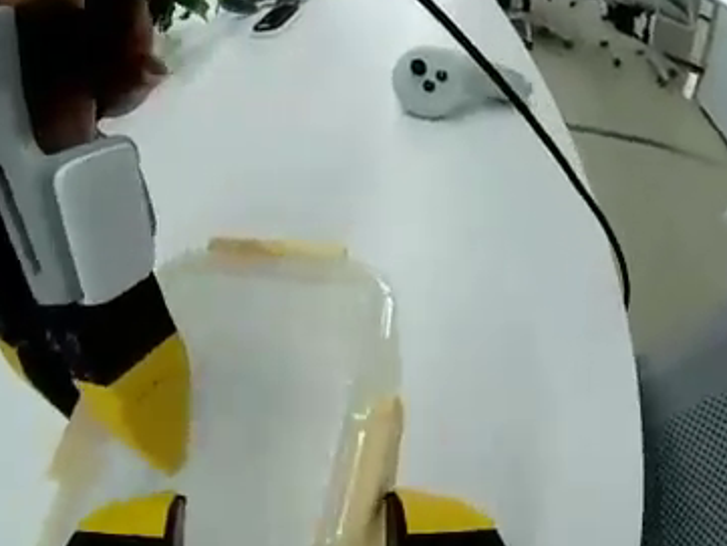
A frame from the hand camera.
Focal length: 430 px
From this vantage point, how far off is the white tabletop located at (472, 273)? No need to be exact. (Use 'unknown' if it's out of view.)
About 26 centimeters from the camera.
